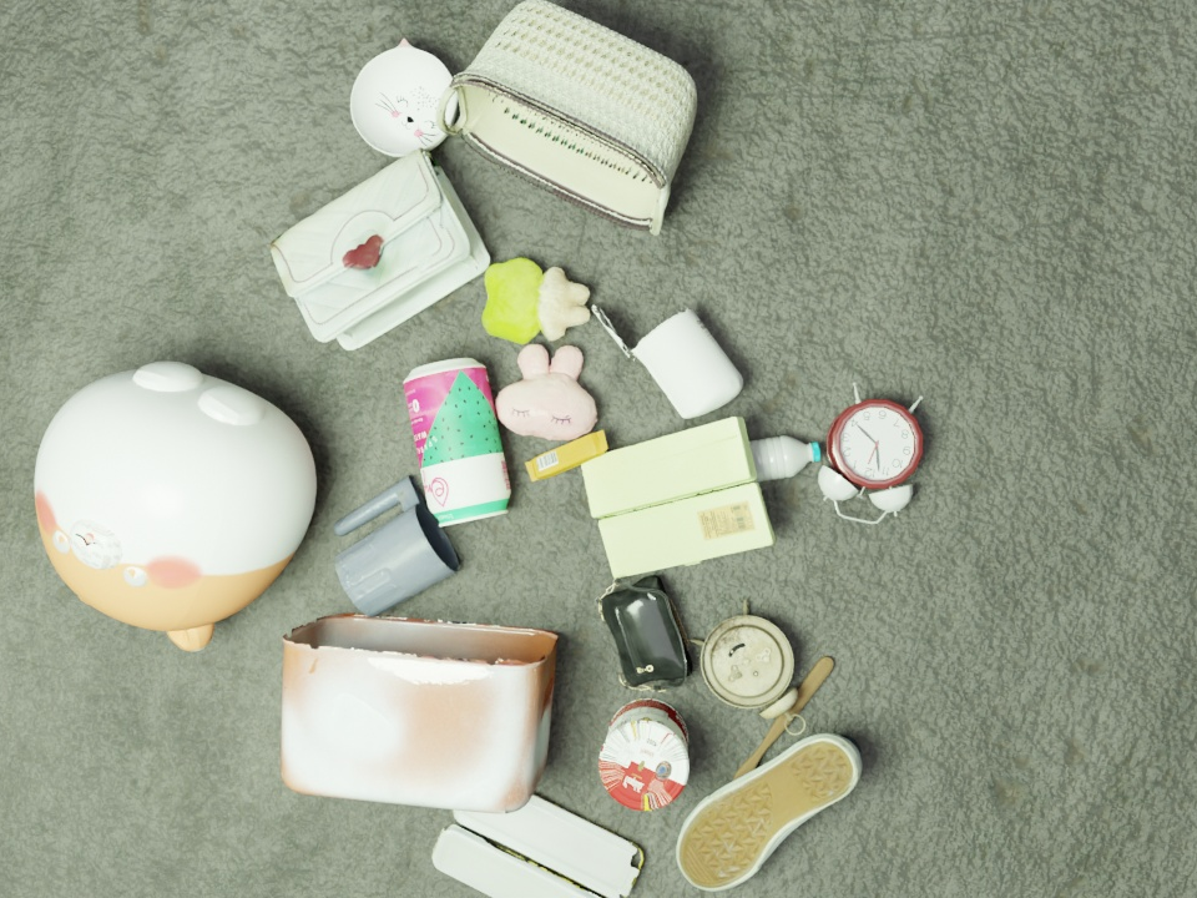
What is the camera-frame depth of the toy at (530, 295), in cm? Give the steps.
Opposite edges: (481, 314), (591, 314)
Actual size across the view ~ 11.6 cm
Apparent size = 591 - 481 = 110 px
Focal length ~ 1140 px
Depth = focal length * actual size / apparent size = 1140 * 11.6 / 110 = 120.2 cm
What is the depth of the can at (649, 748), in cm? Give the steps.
Opposite edges: (644, 698), (644, 811)
Actual size across the view ~ 11.4 cm
Apparent size = 811 - 698 = 113 px
Depth = focal length * actual size / apparent size = 1140 * 11.4 / 113 = 115.0 cm
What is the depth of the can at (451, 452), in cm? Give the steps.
Opposite edges: (440, 360), (471, 521)
Actual size across the view ~ 17.2 cm
Apparent size = sqrt((471 - 440)**2 + (521 - 360)**2) = 164 px
Depth = focal length * actual size / apparent size = 1140 * 17.2 / 164 = 119.6 cm
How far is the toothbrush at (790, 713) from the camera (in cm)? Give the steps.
Opposite edges: (829, 655), (741, 776)
Actual size across the view ~ 15.6 cm
Apparent size = sqrt((829 - 741)**2 + (776 - 655)**2) = 150 px
Depth = focal length * actual size / apparent size = 1140 * 15.6 / 150 = 118.6 cm
